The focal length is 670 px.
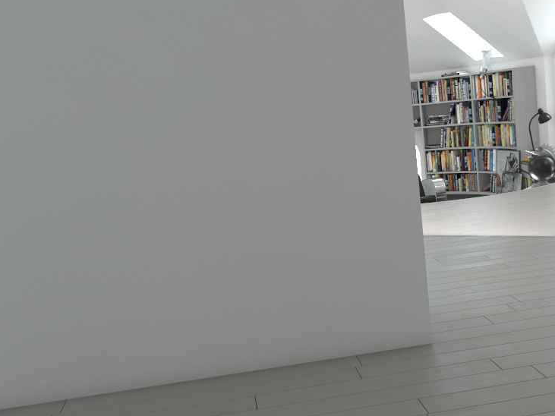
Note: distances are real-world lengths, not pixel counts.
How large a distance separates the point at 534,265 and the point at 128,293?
2603mm

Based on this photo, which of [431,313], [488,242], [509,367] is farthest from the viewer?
[488,242]

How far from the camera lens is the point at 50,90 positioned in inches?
111

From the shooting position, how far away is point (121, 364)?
3.00m

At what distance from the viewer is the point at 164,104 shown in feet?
9.38

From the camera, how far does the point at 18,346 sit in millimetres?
2942

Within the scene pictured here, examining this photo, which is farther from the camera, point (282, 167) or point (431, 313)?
point (431, 313)

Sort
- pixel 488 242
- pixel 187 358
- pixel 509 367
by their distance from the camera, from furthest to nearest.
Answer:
pixel 488 242 → pixel 187 358 → pixel 509 367

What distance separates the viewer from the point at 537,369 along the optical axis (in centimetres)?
271

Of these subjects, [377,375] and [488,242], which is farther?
[488,242]

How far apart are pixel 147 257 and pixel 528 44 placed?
25.4 ft

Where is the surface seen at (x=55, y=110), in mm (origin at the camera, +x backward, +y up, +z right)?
(-2820, 406, -920)

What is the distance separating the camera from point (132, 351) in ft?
9.82

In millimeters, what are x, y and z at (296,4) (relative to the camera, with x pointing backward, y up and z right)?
(-2854, 868, 81)

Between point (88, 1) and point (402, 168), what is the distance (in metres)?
1.52

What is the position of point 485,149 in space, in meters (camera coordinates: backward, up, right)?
(-10.42, 0.91, 3.26)

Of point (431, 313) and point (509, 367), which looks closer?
point (509, 367)

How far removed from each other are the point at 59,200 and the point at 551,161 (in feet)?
21.8

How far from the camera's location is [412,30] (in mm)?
10207

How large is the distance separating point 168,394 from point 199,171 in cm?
96

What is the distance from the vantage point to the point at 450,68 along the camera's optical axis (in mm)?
10950

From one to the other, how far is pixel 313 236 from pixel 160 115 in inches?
33.3

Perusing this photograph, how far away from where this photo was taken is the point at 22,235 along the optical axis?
9.44 ft
